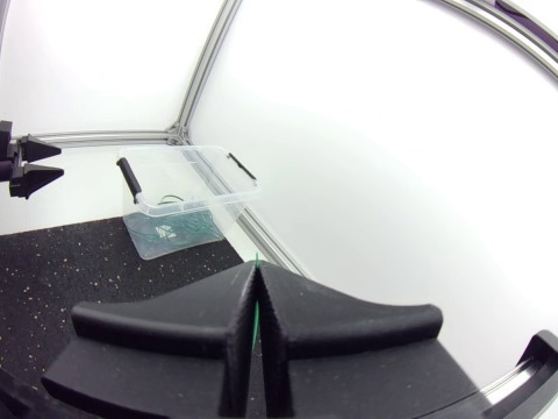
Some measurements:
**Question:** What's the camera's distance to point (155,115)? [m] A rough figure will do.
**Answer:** 0.83 meters

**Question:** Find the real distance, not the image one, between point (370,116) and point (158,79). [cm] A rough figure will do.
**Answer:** 68 centimeters

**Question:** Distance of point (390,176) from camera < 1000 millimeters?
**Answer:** yes

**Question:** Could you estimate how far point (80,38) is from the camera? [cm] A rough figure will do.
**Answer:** 46 centimeters

